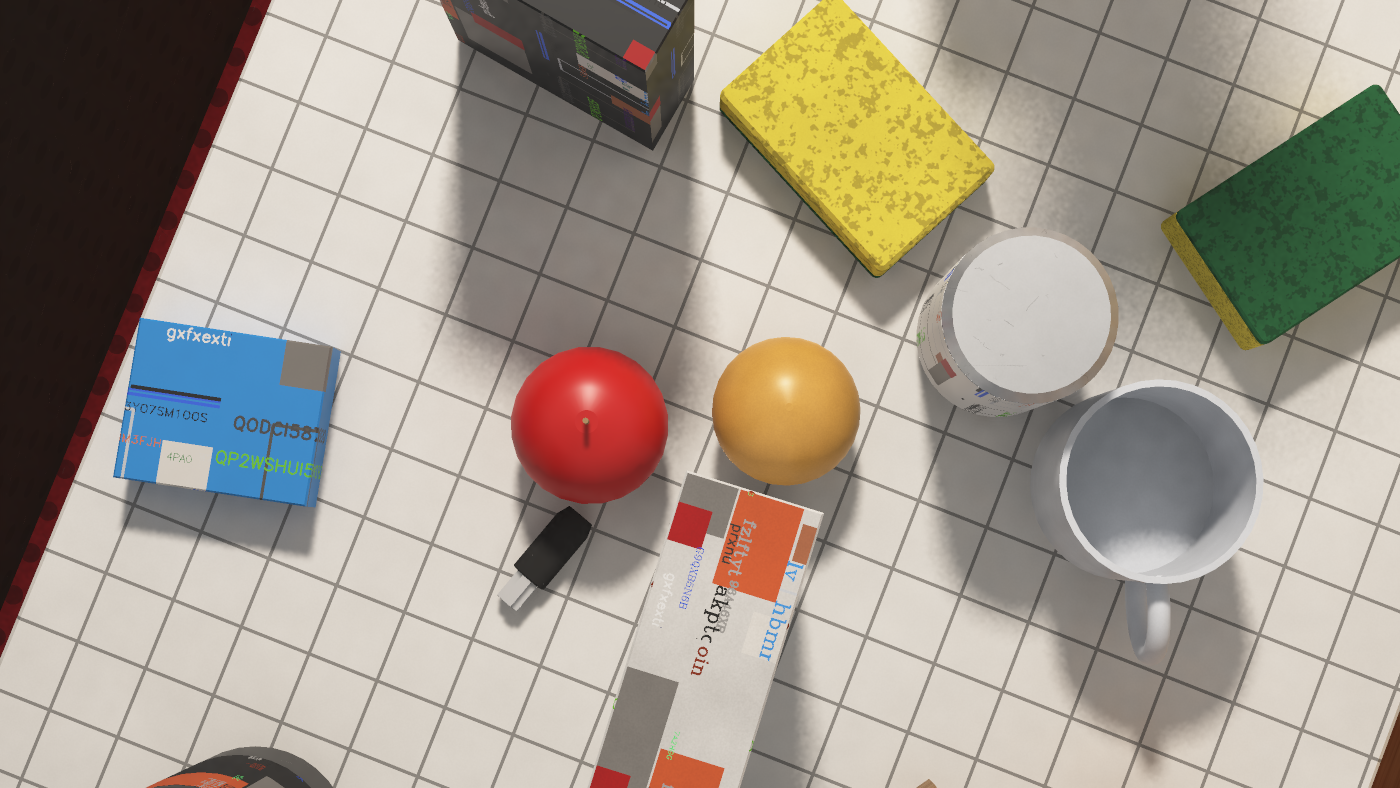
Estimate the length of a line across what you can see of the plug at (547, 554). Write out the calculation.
True span ≈ 5.2 cm
Edges: (506, 603), (580, 515)
Apparent span = sqrt((580 - 506)^2 + (603 - 515)^2) = 115 px
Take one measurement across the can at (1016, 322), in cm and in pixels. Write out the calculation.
True span ≈ 7.3 cm
Edges: (983, 240), (1048, 402)
Apparent span = sqrt((1048 - 983)^2 + (402 - 240)^2) = 175 px
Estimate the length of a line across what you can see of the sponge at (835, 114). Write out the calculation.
True span ≈ 11.1 cm
Edges: (772, 45), (936, 224)
Apparent span = sqrt((936 - 772)^2 + (224 - 45)^2) = 243 px
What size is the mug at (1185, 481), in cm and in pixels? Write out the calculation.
True span ≈ 9.6 cm
Edges: (1075, 565), (1249, 433)
Apparent span = sqrt((1249 - 1075)^2 + (565 - 433)^2) = 218 px
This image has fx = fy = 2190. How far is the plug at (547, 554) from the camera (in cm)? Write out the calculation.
Distance from the camera = focal length * true span / apparent span = 2190 * 5.2 / 115 = 99.0 cm
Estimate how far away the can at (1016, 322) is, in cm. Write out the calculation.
Distance from the camera = focal length * true span / apparent span = 2190 * 7.3 / 175 = 91.4 cm
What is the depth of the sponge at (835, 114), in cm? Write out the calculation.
Distance from the camera = focal length * true span / apparent span = 2190 * 11.1 / 243 = 100.0 cm
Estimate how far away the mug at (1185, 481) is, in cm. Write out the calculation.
Distance from the camera = focal length * true span / apparent span = 2190 * 9.6 / 218 = 96.4 cm
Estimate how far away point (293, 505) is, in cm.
101.2
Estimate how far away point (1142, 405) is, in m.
1.013
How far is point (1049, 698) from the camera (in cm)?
100.8
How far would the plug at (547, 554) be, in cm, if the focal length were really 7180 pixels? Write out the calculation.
Distance from the camera = focal length * true span / apparent span = 7180 * 5.2 / 115 = 324.7 cm
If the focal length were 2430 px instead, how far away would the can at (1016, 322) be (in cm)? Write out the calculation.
Distance from the camera = focal length * true span / apparent span = 2430 * 7.3 / 175 = 101.4 cm
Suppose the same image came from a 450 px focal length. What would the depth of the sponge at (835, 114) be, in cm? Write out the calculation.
Distance from the camera = focal length * true span / apparent span = 450 * 11.1 / 243 = 20.6 cm
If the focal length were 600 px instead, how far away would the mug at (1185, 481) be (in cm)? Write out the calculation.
Distance from the camera = focal length * true span / apparent span = 600 * 9.6 / 218 = 26.4 cm
